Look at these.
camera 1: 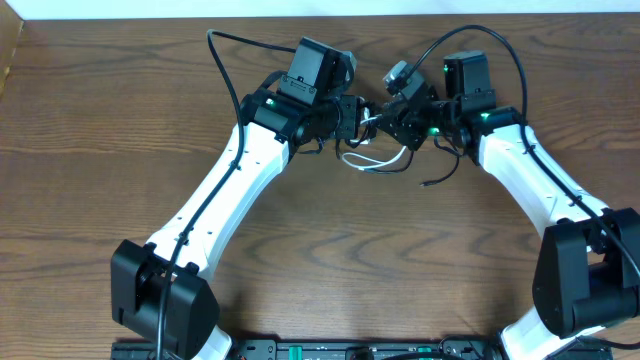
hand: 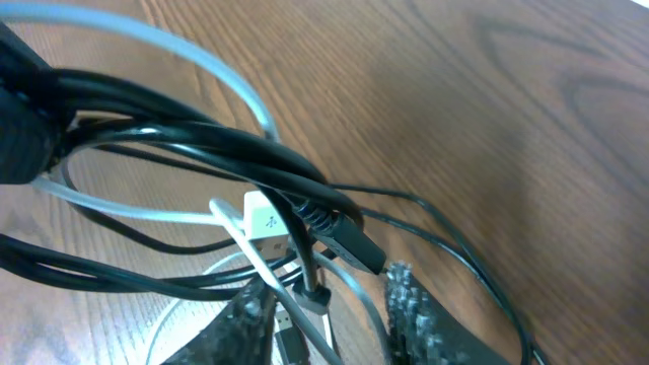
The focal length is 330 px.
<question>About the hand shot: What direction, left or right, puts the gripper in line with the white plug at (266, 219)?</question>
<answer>That's left.</answer>
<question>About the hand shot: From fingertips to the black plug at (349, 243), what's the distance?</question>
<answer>My estimate: 1.9 cm.</answer>
